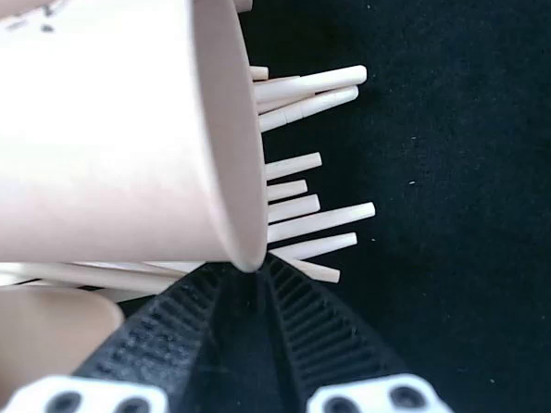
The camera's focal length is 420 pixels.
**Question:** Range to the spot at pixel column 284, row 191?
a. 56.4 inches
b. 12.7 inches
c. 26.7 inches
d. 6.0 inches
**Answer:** d. 6.0 inches

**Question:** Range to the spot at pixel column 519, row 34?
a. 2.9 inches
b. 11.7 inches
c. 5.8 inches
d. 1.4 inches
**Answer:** c. 5.8 inches

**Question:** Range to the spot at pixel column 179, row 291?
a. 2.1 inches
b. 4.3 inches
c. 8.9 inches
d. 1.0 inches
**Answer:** b. 4.3 inches

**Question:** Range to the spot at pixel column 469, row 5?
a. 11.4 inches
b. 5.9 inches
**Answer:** b. 5.9 inches

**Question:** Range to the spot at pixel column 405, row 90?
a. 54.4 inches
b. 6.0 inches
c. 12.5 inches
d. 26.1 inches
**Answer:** b. 6.0 inches

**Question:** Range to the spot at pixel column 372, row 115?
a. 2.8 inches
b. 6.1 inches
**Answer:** b. 6.1 inches

